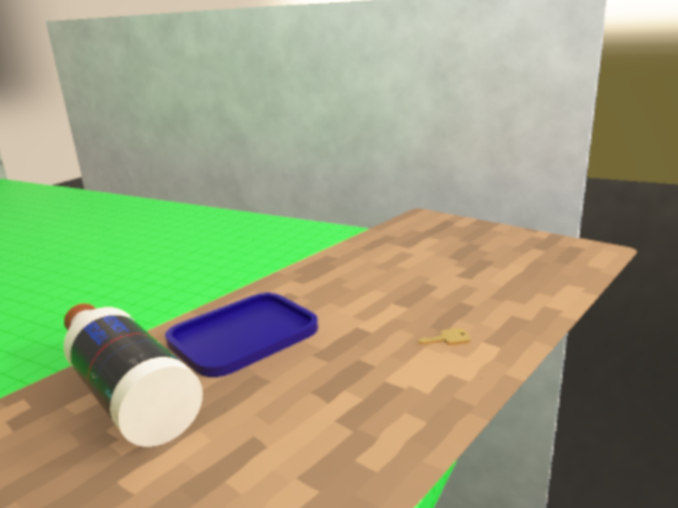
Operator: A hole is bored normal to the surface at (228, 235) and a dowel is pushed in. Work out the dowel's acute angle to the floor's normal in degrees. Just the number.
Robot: 0
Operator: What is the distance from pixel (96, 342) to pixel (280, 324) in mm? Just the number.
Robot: 168
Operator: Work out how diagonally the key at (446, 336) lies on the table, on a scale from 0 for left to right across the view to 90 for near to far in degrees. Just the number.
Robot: 10
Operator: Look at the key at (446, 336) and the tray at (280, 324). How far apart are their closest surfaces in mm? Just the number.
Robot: 95
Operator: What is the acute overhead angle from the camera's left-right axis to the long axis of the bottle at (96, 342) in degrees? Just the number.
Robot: 50
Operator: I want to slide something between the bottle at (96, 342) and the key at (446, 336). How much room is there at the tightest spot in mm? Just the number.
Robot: 192
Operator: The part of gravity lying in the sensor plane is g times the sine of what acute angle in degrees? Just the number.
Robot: 68
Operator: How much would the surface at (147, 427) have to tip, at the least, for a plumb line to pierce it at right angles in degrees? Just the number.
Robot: 90
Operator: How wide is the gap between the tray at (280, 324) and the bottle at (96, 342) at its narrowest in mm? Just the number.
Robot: 26
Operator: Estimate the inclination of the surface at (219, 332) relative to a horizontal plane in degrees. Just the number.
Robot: 0
